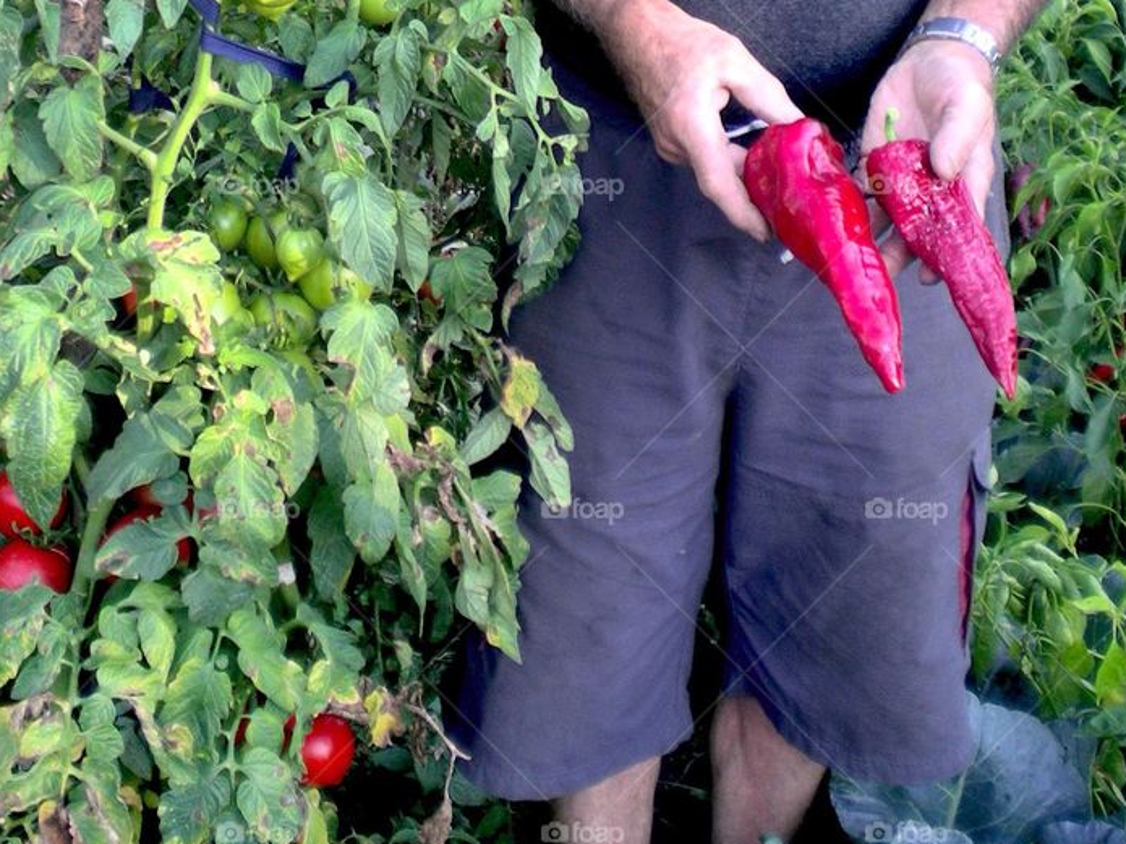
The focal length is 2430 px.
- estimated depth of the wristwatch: 1.42 metres
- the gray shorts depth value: 1.54 metres
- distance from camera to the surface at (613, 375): 1.49 metres
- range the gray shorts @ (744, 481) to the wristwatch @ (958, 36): 0.32 metres
